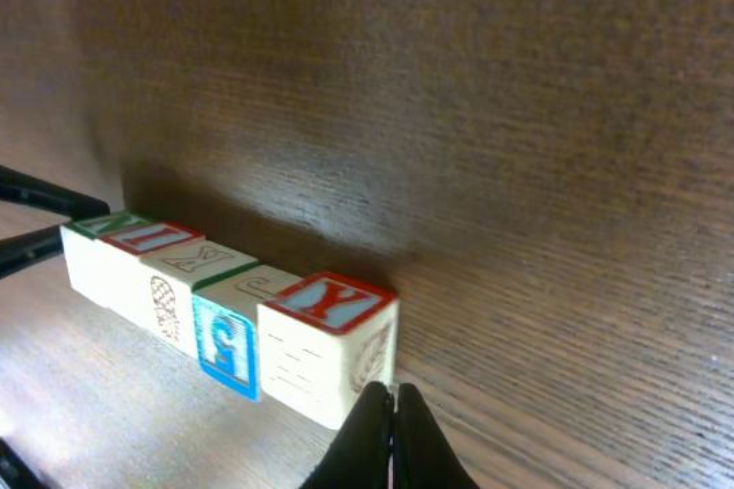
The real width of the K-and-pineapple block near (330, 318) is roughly 4.0cm.
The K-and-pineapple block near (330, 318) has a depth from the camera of 11.9cm.
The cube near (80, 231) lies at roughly 17.6cm from the camera.
